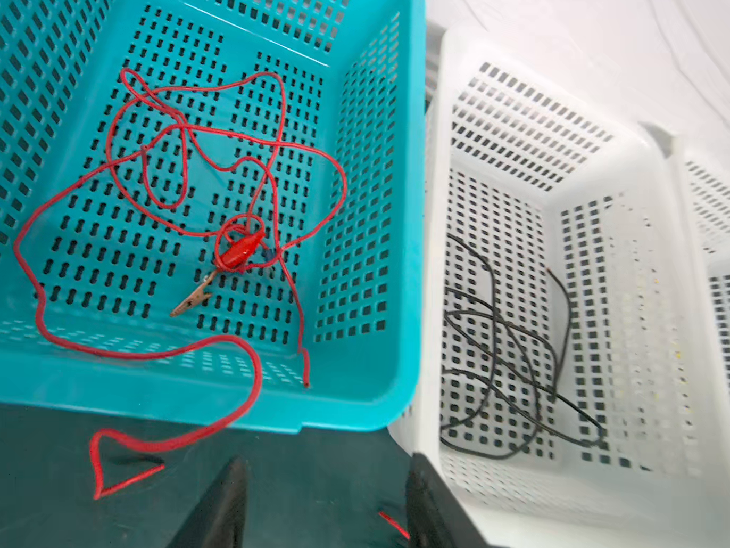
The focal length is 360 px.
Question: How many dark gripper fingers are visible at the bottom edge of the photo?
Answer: Two fingers

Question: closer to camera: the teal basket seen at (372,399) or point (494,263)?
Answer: The teal basket seen at (372,399).

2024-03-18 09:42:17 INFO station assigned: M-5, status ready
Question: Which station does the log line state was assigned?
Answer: The assigned station is M-5.

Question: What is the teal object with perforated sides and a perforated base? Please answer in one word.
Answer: Basket

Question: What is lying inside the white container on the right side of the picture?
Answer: Thin black cables

